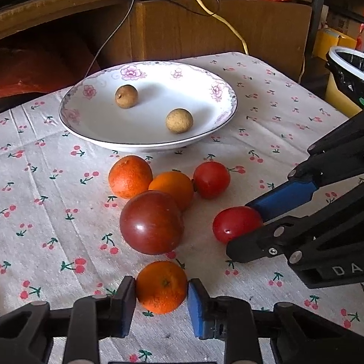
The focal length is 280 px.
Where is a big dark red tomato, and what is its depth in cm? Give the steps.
Position in the image: (151, 222)
Edge pixels: (119, 228), (182, 217)
Apparent size = √((182 - 119)² + (228 - 217)²) = 64 px
Real size ≈ 4.0 cm
Distance from the camera = focal length × real size / apparent size = 280 × 4.0 / 64 = 17.5 cm
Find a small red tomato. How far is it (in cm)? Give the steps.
Position in the image: (212, 179)
Edge pixels: (196, 191), (225, 166)
Apparent size = √((225 - 196)² + (191 - 166)²) = 38 px
Real size ≈ 3.0 cm
Distance from the camera = focal length × real size / apparent size = 280 × 3.0 / 38 = 22.1 cm
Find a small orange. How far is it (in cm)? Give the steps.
Position in the image: (162, 282)
Edge pixels: (161, 261), (162, 315)
Apparent size = √((162 - 161)² + (315 - 261)²) = 54 px
Real size ≈ 3.0 cm
Distance from the camera = focal length × real size / apparent size = 280 × 3.0 / 54 = 15.6 cm
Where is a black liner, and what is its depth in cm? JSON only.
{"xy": [350, 81], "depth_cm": 45.1}
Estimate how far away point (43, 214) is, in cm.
21.1
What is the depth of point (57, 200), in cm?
22.1
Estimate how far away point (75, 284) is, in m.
0.17
